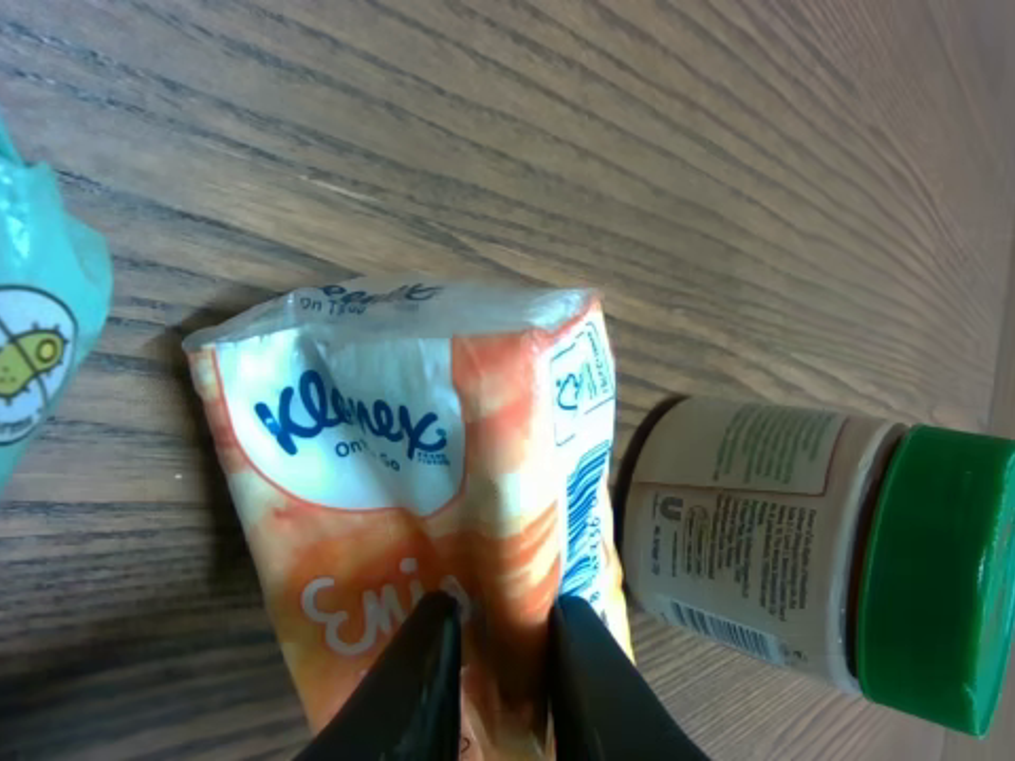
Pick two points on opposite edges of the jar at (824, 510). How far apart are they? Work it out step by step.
Real size ≈ 6.1 cm
Edge pixels: (797, 670), (841, 412)
Size in pixels = sqrt((841 - 797)^2 + (670 - 412)^2) = 262 px
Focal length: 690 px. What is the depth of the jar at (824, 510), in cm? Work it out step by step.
Distance from the camera = focal length * real size / size in pixels = 690 * 6.1 / 262 = 16.1 cm
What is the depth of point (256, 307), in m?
0.101
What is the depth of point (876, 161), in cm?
32.3
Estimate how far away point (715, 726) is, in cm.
25.1
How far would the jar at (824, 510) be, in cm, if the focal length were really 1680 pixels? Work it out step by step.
Distance from the camera = focal length * real size / size in pixels = 1680 * 6.1 / 262 = 39.1 cm
